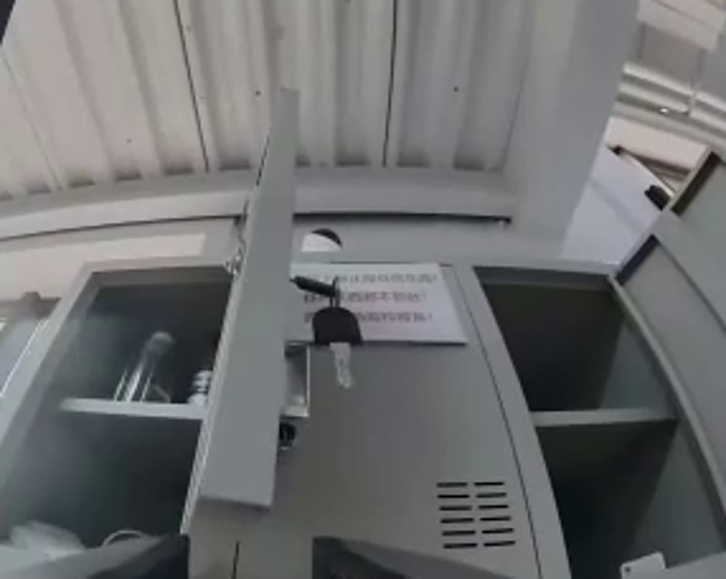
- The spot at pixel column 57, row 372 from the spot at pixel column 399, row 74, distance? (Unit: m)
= 1.42
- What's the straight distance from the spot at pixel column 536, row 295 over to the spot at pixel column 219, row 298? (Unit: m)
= 0.49
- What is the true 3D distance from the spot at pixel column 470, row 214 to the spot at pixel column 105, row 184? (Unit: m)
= 1.51
